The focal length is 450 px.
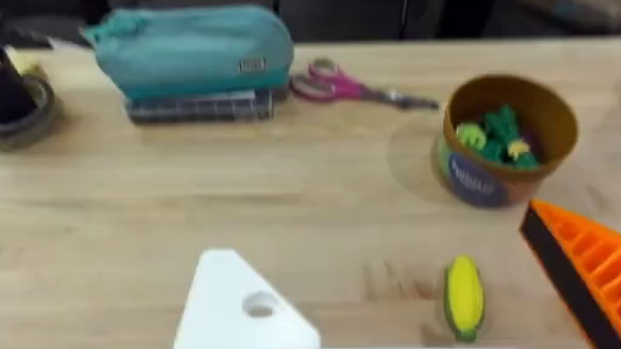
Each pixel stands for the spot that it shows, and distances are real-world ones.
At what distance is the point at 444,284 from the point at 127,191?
1.300 ft

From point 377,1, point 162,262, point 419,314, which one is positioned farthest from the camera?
point 377,1

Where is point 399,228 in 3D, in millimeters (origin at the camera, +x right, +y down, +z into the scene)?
(107, 64, 527)

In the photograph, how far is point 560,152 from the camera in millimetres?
501

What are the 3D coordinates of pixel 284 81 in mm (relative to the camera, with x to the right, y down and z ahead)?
(-36, -129, 628)

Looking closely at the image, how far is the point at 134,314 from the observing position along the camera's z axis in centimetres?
47.0

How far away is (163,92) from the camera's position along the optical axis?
60.4 centimetres

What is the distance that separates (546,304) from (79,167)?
58.5 cm

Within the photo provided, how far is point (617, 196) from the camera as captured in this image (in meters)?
0.549

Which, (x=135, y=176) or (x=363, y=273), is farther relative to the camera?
(x=135, y=176)

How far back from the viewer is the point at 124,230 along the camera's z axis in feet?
1.736

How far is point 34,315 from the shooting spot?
468 mm

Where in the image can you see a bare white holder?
[241,322]

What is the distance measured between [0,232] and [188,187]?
0.218 metres

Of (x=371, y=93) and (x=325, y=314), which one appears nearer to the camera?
(x=325, y=314)

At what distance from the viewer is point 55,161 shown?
1.930 feet

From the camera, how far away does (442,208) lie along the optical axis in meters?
0.542

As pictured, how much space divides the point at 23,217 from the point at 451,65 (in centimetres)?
62.3
